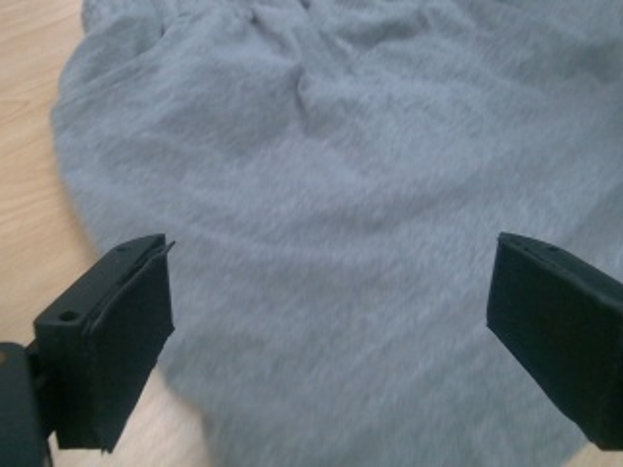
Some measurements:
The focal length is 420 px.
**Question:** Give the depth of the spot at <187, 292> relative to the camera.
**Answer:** The spot at <187, 292> sits about 18.4 centimeters away.

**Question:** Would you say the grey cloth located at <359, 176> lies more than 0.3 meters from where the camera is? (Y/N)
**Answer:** N

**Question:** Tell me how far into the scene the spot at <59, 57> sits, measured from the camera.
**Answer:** The depth is 26.5 centimeters.

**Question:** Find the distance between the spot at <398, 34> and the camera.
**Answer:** That's 30.1 centimeters.

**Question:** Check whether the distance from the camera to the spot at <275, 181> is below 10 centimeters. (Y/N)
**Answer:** N

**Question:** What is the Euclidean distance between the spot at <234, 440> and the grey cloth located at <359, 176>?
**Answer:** Straight line: 14.4 centimeters.

